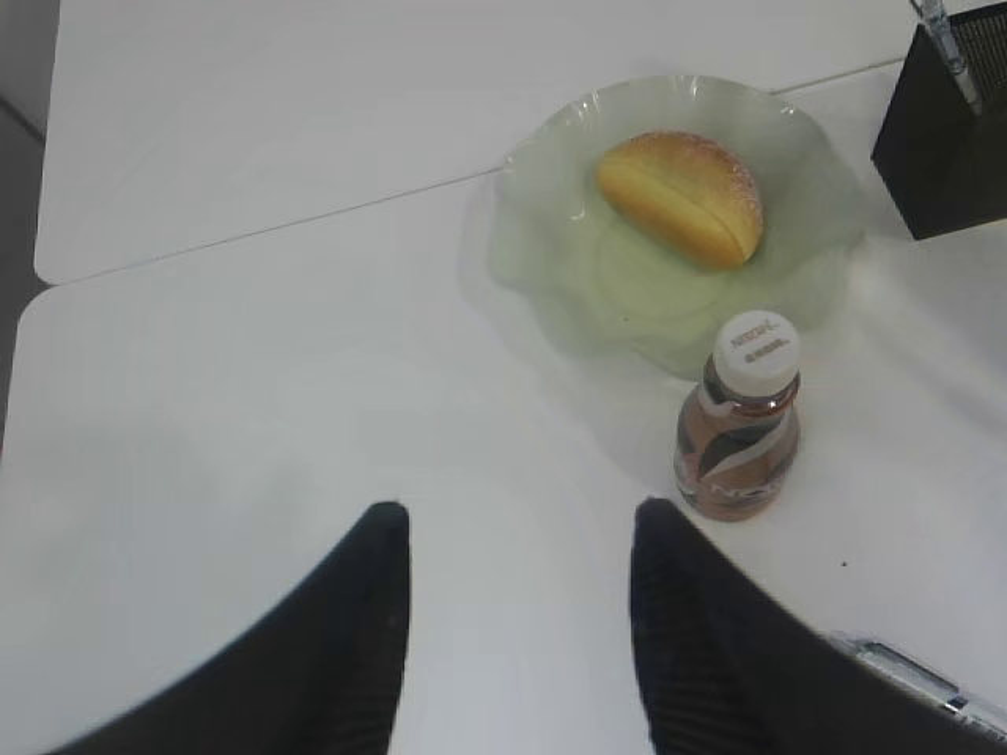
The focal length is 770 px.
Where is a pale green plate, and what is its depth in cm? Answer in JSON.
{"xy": [606, 287], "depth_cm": 50.9}
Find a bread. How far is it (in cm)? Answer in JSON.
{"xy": [677, 184], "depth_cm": 46.9}
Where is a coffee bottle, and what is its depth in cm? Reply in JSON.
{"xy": [740, 431], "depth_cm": 33.1}
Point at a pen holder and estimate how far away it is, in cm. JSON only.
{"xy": [938, 156], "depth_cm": 44.1}
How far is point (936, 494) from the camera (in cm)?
41.8
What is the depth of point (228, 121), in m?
0.643
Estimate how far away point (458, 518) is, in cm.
45.6
